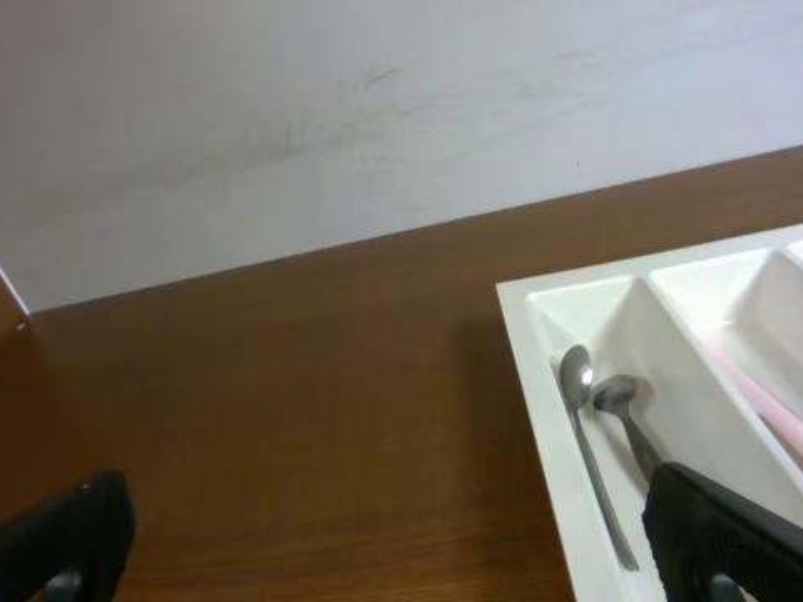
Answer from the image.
Looking at the image, how far left or right of the fingertips is the spoon at (616, 392)? Answer: Right by 13.2 cm
I'm aiming for the utensil at (576, 367): left or right from here? Answer: Right
how far do I still have to push forward to be even with the spoon at (616, 392) Answer: 19.4 cm
After a 30 cm push forward along its pointing axis, is the end effector still shy of the utensil at (576, 367)? Answer: No
